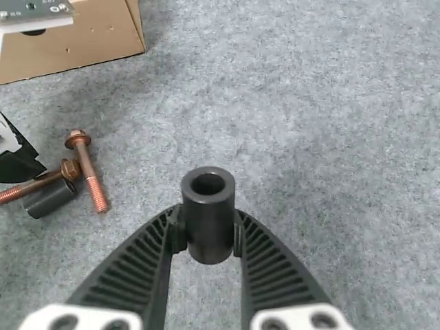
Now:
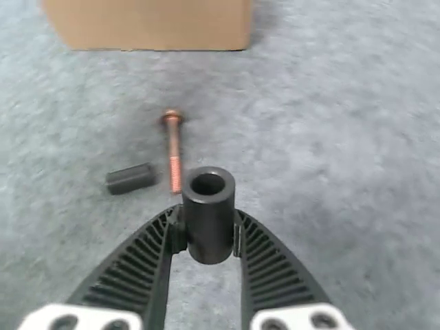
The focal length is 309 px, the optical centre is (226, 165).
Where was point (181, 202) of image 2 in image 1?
[112, 217]
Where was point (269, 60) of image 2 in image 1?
[170, 56]
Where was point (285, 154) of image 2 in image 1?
[204, 143]
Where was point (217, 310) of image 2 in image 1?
[170, 309]
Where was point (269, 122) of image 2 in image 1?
[182, 116]
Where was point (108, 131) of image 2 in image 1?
hidden
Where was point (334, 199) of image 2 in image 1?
[257, 173]
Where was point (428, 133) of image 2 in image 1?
[328, 90]
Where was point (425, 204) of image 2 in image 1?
[338, 155]
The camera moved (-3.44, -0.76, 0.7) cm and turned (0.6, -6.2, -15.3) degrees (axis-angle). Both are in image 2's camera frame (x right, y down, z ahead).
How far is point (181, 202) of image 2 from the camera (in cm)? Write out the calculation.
In image 1: (112, 217)
Lens distortion: small
Corrected for the turn = (112, 217) rotated by (-0.6, 6.2, 15.3) degrees = (139, 192)
Disparity in x = 139 - 181 = -42 px
Pixels from centre = 139 - 226 = -87 px
Depth = (focal length × move right - pixels from centre × move ahead) / disparity = (309 × (-3.44) - (-87) × 0.7) / (-42) = (-1062.96 - (-60.9)) / (-42) = -1002.06 / (-42) = 23.9 cm
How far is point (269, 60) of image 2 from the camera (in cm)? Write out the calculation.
In image 1: (170, 56)
Lens distortion: small
Corrected for the turn = (170, 56) rotated by (-0.6, 6.2, 15.3) degrees = (234, 54)
Disparity in x = 234 - 269 = -35 px
Pixels from centre = 234 - 226 = 8 px
Depth = (focal length × move right - pixels from centre × move ahead) / disparity = (309 × (-3.44) - 8 × 0.7) / (-35) = (-1062.96 - 5.6) / (-35) = -1068.56 / (-35) = 30.5 cm
